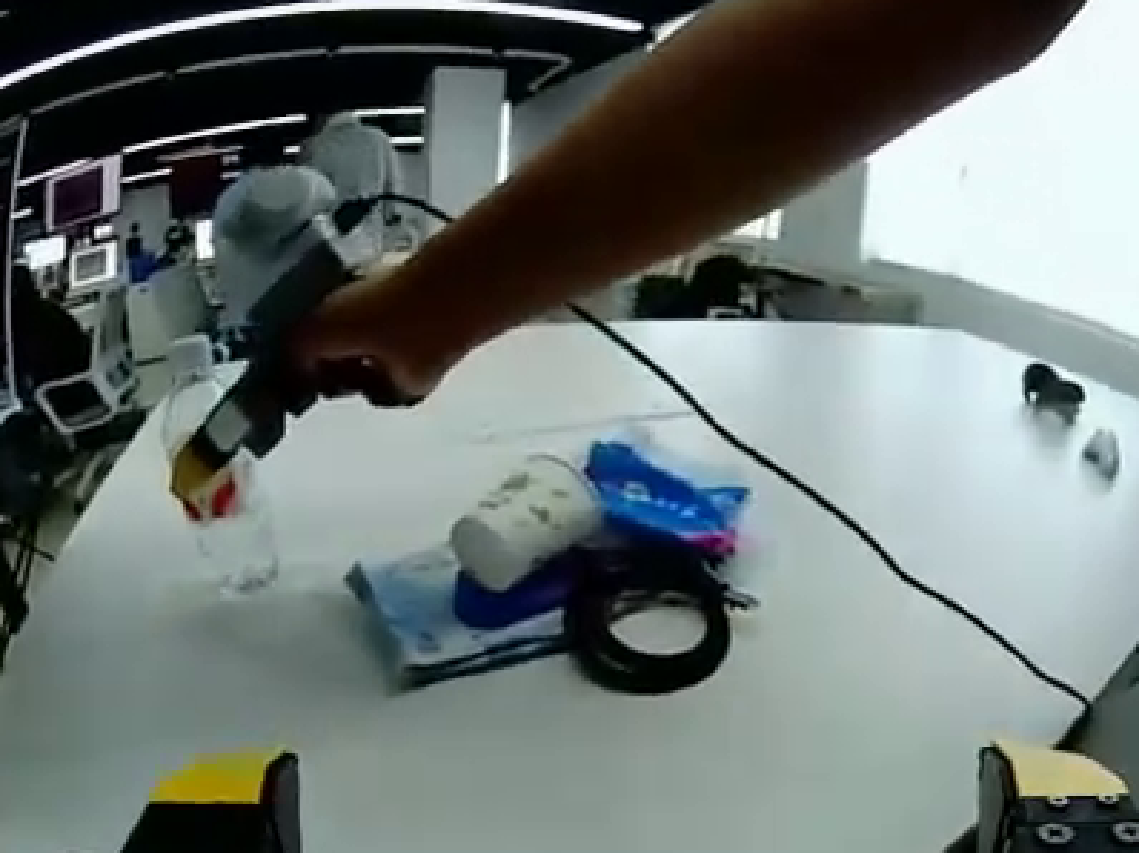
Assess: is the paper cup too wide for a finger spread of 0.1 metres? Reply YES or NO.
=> NO
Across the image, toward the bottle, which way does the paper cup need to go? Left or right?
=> Left
